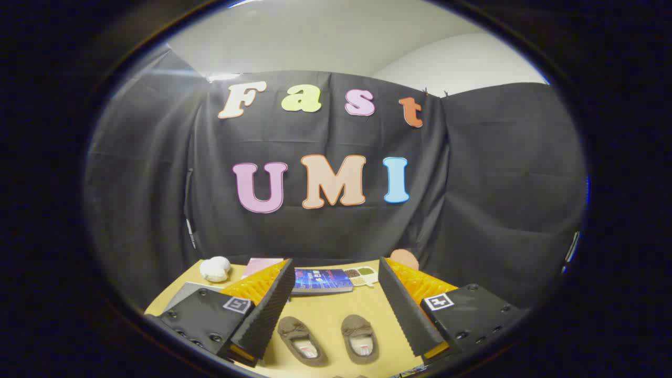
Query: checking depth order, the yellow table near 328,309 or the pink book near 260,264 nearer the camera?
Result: the yellow table
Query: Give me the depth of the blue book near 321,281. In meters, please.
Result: 0.591m
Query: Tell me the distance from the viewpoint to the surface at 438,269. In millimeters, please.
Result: 953mm
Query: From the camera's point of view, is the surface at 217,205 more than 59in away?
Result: no
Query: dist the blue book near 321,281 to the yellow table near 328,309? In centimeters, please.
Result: 14.6cm
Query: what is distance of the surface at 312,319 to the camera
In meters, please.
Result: 0.401m
